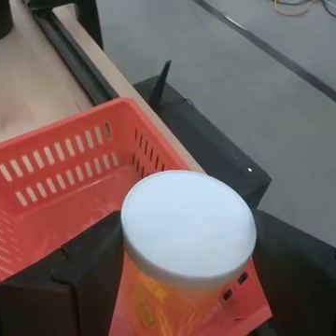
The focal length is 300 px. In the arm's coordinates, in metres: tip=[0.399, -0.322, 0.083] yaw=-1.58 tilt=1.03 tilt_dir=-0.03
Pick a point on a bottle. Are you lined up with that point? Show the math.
Bottle: pixel (185, 244)
Where the gripper would land if lowered straight down: (188, 221)
Error right in the picture ≈ -0.002 m
Error up in the picture ≈ -0.014 m
Picture right, in the arm's axes = (cos(yaw), sin(yaw)) = (cos(-1.58), sin(-1.58)) = (-0.009, -1.000)
Picture up, in the arm's axes = (-sin(yaw), cos(yaw)) = (1.000, -0.009)
Move = error right * picture right + error up * picture up = -0.002 * (-0.009, -1.000) + (-0.014) * (1.000, -0.009) = (-0.014, 0.002) m
Goal = tip + move = (0.399, -0.322) + (-0.014, 0.002) = (0.385, -0.320) m
Length of the move = sqrt((-0.014)^2 + 0.002^2) = 0.014 m
Lined up (within 0.02 m)? 0.014 < 0.02, so yes
